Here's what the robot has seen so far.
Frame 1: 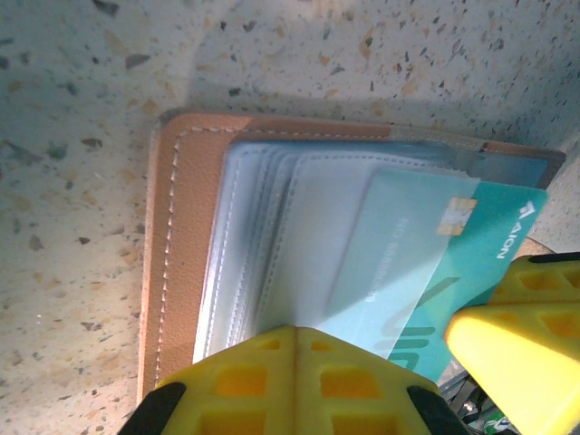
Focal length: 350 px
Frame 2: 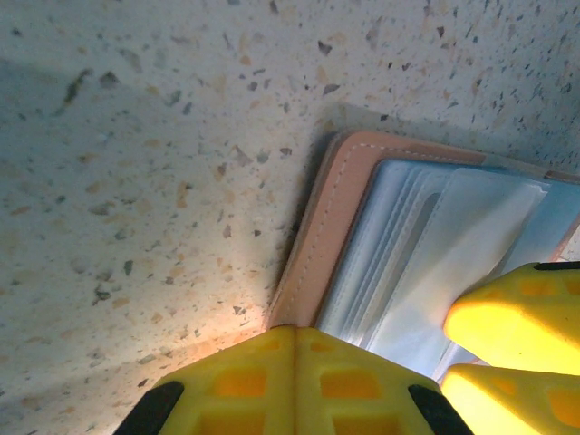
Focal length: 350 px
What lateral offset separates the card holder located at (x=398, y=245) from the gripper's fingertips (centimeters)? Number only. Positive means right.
2.5

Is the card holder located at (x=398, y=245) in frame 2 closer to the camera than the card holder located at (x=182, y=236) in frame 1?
No

